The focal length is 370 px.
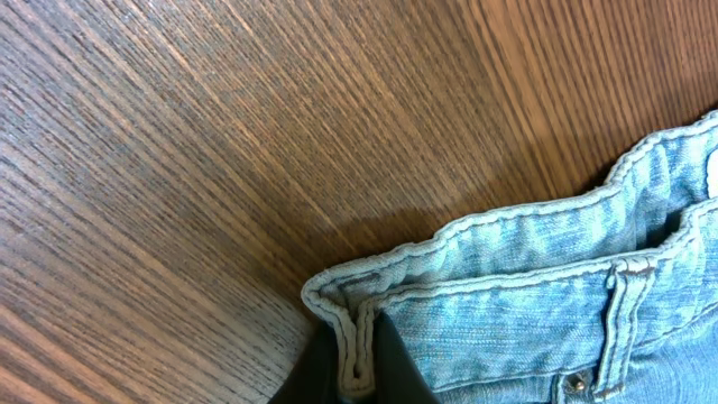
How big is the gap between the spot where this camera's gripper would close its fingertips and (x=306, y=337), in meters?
0.01

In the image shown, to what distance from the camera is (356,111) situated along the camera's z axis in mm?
86

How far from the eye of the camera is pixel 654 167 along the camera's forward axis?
0.387ft

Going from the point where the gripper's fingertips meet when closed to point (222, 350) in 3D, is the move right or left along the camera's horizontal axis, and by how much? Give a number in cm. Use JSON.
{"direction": "left", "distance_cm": 3.4}

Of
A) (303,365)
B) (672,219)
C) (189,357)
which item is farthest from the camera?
(672,219)

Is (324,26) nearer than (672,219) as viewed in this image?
Yes

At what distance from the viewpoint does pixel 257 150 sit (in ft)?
0.27

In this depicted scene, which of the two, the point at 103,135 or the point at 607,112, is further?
the point at 607,112

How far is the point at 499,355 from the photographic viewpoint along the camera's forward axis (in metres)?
0.12

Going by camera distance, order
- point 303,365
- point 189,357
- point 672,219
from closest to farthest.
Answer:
1. point 303,365
2. point 189,357
3. point 672,219

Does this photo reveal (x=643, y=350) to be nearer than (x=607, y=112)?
No

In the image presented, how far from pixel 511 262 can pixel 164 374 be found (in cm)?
10.0

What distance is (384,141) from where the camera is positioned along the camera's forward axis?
0.09 metres

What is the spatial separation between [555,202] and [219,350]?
0.10m

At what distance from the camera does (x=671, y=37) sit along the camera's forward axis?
10.7 centimetres

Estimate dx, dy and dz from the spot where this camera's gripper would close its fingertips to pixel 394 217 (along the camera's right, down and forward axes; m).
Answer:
(0.010, -0.030, 0.001)

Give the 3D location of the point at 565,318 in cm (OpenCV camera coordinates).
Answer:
(6.9, 3.9, 12.1)

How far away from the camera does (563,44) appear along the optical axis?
97 mm

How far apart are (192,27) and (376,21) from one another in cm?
3.9

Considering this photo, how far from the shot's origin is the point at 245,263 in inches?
3.49

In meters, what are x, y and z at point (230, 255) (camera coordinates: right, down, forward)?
(-0.031, 0.013, 0.087)

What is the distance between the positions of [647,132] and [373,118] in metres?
0.09

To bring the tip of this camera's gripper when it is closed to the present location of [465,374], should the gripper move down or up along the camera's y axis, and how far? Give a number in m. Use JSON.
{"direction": "down", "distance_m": 0.022}

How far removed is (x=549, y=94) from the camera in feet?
0.33

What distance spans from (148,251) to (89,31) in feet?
0.15

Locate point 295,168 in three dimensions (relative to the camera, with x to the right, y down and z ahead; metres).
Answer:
(-0.015, -0.008, 0.086)
